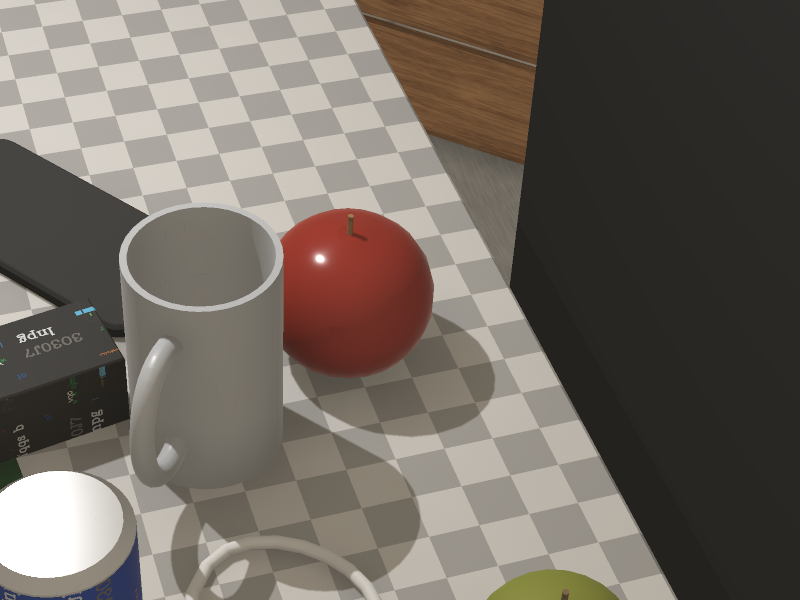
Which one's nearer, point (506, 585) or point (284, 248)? Point (506, 585).
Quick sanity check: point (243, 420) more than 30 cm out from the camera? Yes.
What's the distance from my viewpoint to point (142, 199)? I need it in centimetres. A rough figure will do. 92 cm.
